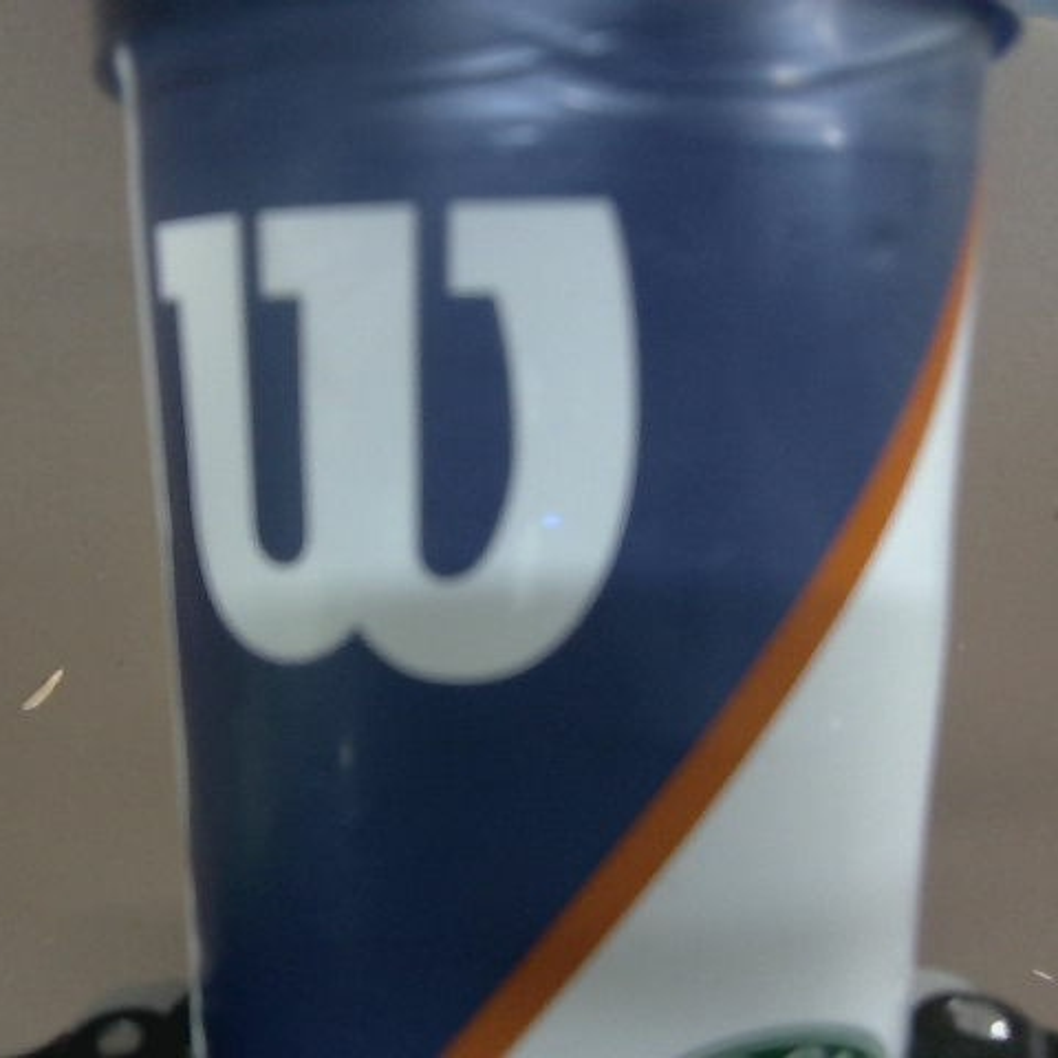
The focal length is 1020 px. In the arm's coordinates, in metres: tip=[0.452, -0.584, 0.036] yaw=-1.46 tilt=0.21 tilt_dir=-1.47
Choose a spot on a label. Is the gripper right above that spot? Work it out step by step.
Label: pixel (556, 552)
Where the gripper would land: (503, 900)
Gap right in the picture ≈ 0.019 m
Gap up in the picture ≈ 0.050 m
Picture right, in the arm's axes = (cos(yaw), sin(yaw)) = (cos(-1.46), sin(-1.46)) = (0.111, -0.994)
Picture up, in the arm's axes = (-sin(yaw), cos(yaw)) = (0.994, 0.111)
Move = gap right × picture right + gap up × picture up = 0.019 × (0.111, -0.994) + 0.050 × (0.994, 0.111) = (0.052, -0.013) m
Target = tip + move = (0.452, -0.584) + (0.052, -0.013) = (0.504, -0.597) m
Length of the move = √(0.052² + (-0.013)²) = 0.054 m
Lined up (within 0.02 m)? 0.054 ≥ 0.02, so no
